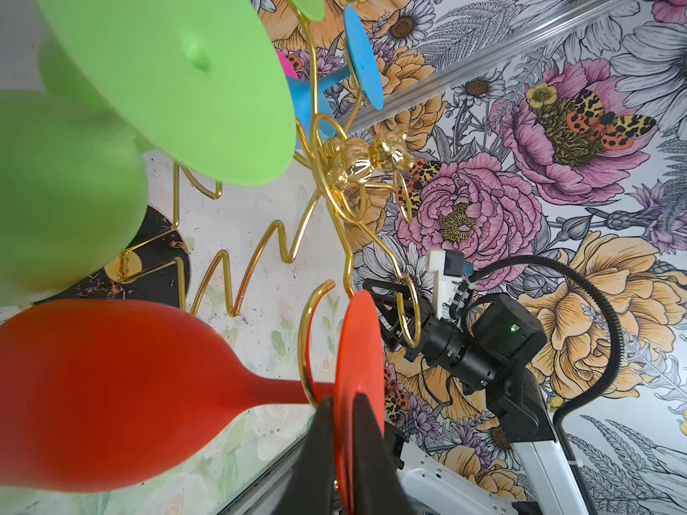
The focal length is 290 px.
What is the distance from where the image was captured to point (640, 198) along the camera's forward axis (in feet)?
1.985

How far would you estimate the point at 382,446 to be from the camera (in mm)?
74

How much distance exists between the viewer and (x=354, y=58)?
0.214 meters

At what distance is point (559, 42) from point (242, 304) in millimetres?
895

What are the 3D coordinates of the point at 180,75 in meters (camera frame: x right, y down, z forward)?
(-0.042, -0.044, 0.073)

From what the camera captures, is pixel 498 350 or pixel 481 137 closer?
pixel 498 350

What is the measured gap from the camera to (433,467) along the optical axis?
497 millimetres

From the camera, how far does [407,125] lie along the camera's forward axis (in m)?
0.845

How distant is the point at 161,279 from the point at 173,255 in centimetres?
3.2

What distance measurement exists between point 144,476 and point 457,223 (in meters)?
0.779

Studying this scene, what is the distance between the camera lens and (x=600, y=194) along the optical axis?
636mm

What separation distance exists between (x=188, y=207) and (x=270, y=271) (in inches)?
6.94

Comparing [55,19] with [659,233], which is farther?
[659,233]

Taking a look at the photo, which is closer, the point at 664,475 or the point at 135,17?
the point at 135,17

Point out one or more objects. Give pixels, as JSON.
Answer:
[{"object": "red wine glass", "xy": [90, 392]}, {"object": "curled gold hook", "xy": [306, 339]}]

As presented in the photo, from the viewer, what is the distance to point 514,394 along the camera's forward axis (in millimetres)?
371

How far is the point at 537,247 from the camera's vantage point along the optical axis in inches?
27.20

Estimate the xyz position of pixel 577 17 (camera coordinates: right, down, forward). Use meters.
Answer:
(0.535, -0.512, 0.641)
